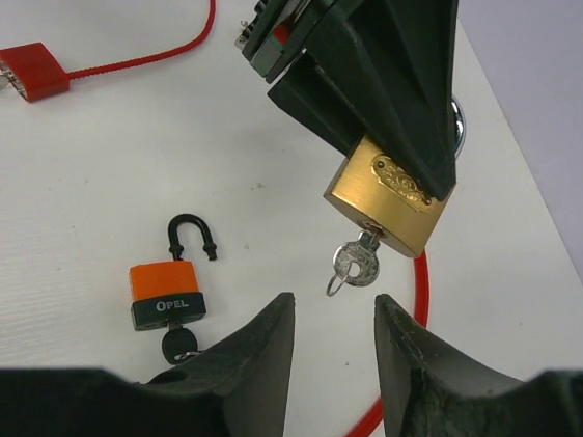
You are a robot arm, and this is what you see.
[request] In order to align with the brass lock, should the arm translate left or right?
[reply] right
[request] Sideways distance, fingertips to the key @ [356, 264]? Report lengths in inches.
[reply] right: 0.3
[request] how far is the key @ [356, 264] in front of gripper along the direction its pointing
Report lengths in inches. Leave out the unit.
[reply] 0.7
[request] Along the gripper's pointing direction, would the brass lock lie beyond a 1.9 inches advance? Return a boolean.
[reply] False
